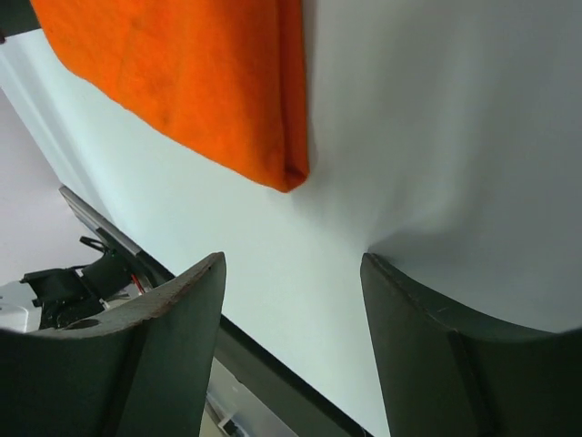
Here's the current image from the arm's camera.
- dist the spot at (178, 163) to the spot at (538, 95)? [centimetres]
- 23.0 cm.
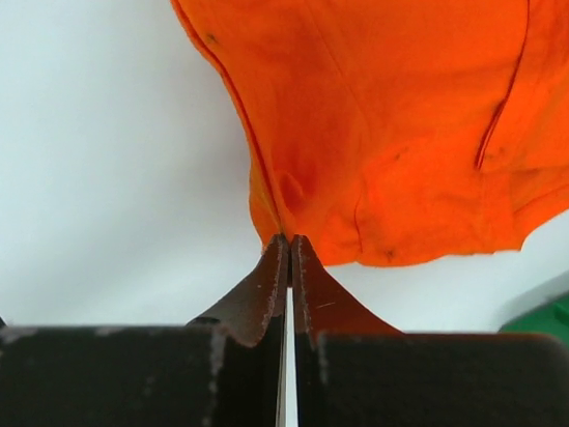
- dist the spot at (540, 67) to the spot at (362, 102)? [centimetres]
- 12.2 cm.
